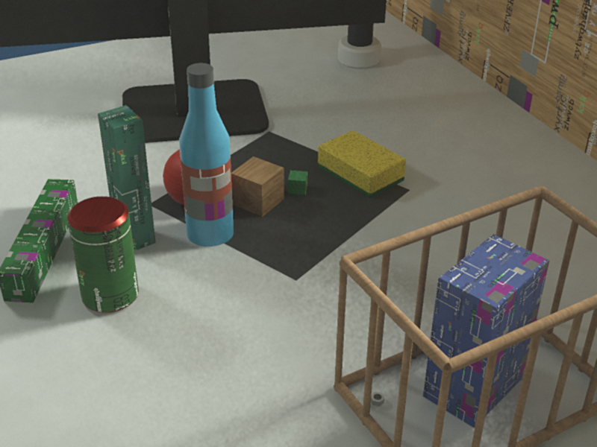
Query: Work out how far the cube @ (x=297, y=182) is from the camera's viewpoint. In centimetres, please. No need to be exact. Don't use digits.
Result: One hundred twenty centimetres.
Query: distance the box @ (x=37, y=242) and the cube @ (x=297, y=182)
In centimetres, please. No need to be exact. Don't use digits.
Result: Thirty-five centimetres.
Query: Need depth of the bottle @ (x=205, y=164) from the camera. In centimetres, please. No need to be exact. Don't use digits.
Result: One hundred five centimetres.
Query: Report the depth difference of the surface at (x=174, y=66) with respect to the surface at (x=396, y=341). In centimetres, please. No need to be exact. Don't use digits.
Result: Thirty-three centimetres.
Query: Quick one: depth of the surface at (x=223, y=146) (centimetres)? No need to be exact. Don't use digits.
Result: One hundred five centimetres.
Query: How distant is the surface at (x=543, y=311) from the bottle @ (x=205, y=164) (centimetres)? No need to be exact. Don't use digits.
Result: Forty-three centimetres.
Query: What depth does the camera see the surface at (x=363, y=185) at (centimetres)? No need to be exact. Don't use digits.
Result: One hundred twenty-one centimetres.
